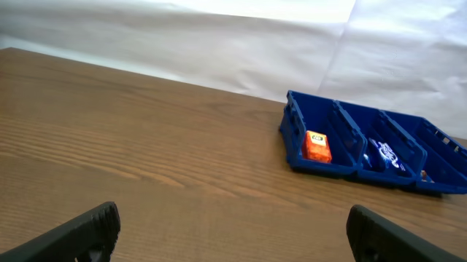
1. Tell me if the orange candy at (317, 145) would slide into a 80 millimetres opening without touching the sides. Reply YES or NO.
YES
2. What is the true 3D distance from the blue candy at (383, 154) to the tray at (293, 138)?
150 millimetres
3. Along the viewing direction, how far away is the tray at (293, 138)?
396 millimetres
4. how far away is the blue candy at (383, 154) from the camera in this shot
389 millimetres
